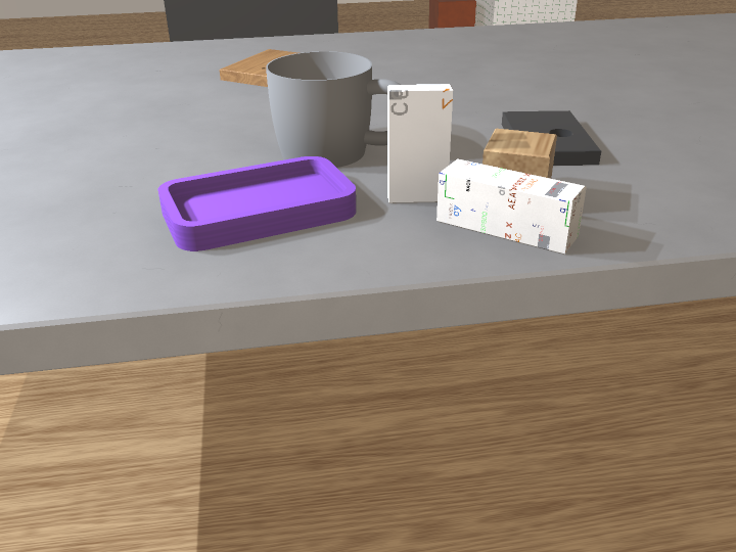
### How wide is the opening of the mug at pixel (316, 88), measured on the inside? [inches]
2.8

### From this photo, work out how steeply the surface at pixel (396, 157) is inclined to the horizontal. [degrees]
90

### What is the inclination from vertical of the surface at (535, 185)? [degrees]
90

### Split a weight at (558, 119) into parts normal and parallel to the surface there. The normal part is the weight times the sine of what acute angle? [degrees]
90

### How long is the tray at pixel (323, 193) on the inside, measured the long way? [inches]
3.9

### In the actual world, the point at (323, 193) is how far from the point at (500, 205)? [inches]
4.5

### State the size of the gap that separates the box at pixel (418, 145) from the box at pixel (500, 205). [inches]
0.3

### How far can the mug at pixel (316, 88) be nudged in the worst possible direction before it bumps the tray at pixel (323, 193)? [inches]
0.5

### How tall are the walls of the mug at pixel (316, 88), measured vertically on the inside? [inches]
2.2

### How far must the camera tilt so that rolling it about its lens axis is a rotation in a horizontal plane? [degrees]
58

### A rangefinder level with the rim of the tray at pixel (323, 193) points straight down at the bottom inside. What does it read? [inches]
0.4

